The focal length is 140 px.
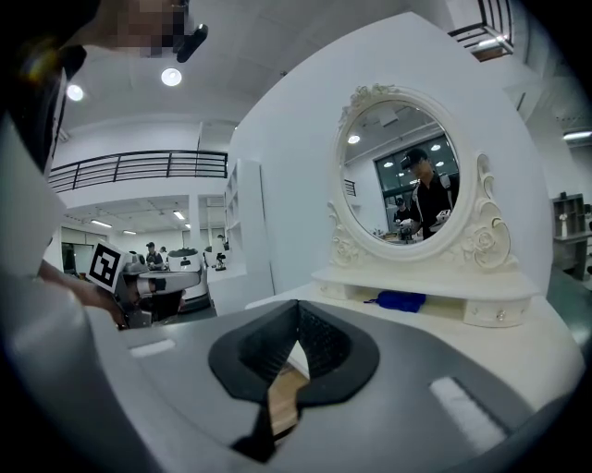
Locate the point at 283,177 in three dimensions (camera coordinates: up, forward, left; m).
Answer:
(0.430, 1.032, 0.117)

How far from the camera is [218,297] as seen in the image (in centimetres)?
105.2

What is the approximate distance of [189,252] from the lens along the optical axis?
201.6 centimetres

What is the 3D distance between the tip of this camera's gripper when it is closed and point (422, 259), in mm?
458

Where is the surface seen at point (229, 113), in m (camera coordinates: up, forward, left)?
(3.885, 3.372, 2.220)

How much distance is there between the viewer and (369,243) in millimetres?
495

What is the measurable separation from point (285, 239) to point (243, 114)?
5029 mm

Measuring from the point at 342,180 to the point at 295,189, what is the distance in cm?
38.7

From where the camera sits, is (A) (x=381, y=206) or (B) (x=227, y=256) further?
(B) (x=227, y=256)

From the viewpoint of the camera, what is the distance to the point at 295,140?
85.9 cm

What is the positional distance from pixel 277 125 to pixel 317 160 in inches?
28.26

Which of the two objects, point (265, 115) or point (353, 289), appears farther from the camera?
point (265, 115)

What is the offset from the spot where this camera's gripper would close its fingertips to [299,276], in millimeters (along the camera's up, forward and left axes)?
(-263, 864, -12)

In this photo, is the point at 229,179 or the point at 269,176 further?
the point at 229,179

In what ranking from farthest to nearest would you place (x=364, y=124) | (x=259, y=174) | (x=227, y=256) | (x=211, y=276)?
1. (x=227, y=256)
2. (x=259, y=174)
3. (x=211, y=276)
4. (x=364, y=124)

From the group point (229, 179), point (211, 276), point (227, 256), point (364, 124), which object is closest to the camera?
point (364, 124)

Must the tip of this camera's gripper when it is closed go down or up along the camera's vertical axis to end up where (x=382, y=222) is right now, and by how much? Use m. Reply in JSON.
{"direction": "up", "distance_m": 0.094}

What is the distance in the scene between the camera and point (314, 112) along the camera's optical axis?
2.204 feet

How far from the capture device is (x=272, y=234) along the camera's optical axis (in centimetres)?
127.0

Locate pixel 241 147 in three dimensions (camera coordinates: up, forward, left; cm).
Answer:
(149.9, 209.9, 98.9)

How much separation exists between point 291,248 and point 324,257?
13.19 inches

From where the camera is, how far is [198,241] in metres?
2.854

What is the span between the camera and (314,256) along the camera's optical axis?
81.7cm

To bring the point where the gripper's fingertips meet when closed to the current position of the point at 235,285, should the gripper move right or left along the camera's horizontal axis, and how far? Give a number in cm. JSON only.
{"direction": "left", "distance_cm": 56.6}

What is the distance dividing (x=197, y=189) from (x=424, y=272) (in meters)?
4.110

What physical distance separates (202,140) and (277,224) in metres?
4.749

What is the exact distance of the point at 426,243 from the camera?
13.16 inches
